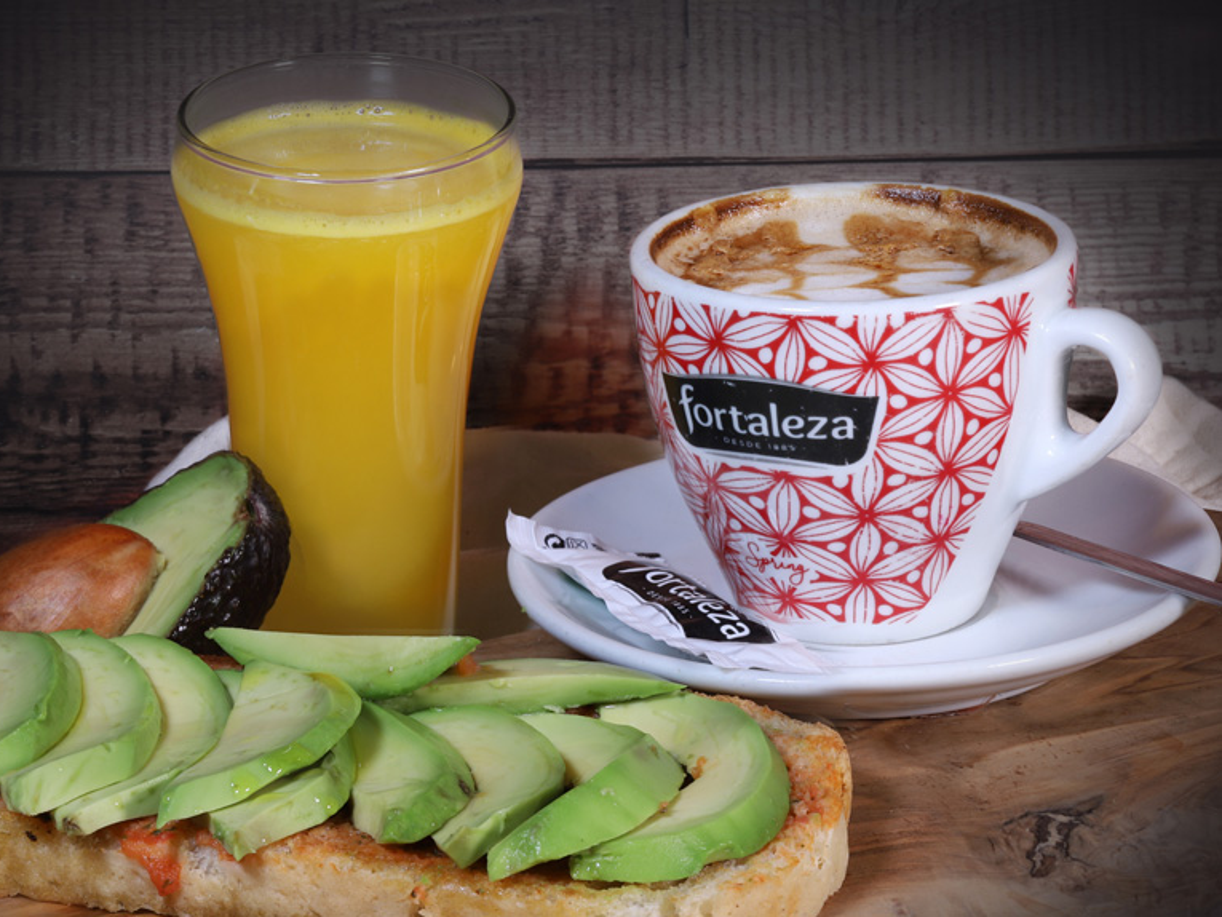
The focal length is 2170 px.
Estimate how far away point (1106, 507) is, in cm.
49.5
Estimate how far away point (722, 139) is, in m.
0.605
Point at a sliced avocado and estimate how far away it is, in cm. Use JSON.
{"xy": [534, 687], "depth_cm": 42.8}
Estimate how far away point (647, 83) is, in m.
0.598
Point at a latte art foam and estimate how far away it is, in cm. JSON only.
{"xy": [852, 243], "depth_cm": 48.3}
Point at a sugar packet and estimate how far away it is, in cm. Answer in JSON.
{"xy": [662, 603], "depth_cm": 46.1}
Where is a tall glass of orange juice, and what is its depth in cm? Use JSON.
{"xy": [353, 309], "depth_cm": 46.9}
